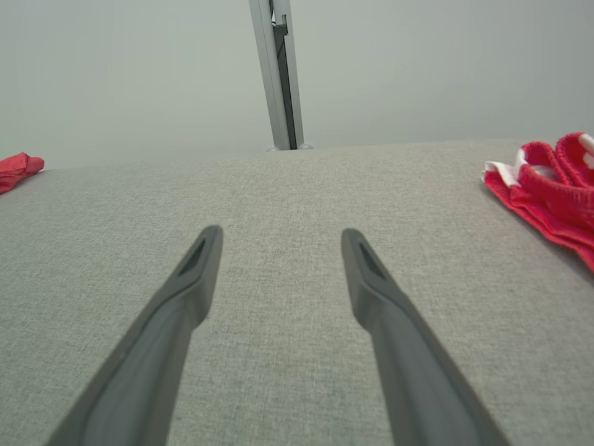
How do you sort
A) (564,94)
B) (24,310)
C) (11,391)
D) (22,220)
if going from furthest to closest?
(564,94)
(22,220)
(24,310)
(11,391)

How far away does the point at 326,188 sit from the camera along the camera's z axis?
0.293 meters

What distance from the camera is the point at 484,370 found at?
0.145 meters

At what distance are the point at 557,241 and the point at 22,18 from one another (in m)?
0.963

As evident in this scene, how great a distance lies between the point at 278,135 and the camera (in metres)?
0.683

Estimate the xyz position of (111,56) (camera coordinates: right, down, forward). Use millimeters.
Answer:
(-401, -359, 616)

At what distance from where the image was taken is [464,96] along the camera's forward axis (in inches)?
23.21

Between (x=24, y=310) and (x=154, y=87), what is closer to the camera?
(x=24, y=310)

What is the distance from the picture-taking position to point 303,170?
335 millimetres

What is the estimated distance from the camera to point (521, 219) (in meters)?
0.226

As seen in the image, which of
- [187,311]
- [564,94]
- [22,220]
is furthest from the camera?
[564,94]

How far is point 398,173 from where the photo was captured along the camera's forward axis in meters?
0.305

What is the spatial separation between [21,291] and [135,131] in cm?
58.8

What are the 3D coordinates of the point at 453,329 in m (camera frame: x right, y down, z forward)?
(0.084, 0.057, 0.163)

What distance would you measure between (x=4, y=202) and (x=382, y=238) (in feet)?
1.575

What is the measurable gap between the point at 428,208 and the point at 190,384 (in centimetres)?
21.1

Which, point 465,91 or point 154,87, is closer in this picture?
point 465,91

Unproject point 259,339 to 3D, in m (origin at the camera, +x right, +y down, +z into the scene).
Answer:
(-0.021, 0.066, 0.169)

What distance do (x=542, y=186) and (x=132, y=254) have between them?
317mm

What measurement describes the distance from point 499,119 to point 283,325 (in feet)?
2.143

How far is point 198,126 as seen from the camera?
2.253 feet

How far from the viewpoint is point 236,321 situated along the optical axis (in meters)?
0.180

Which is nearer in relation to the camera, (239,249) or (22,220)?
(239,249)
